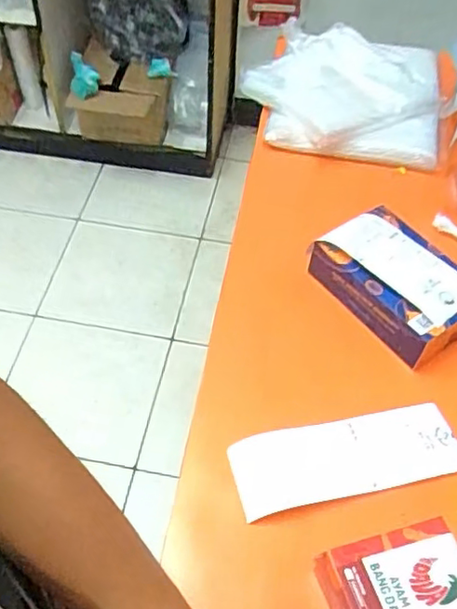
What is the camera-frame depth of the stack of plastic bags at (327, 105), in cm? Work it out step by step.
Edge pixels: (241, 76), (440, 105)
Real span parallel to the image plane ≈ 30.4 cm
Apparent span = √((440 - 241)² + (105 - 76)²) = 201 px
Focal length ≈ 600 px
Depth = focal length × real span / apparent span = 600 × 30.4 / 201 = 90.7 cm
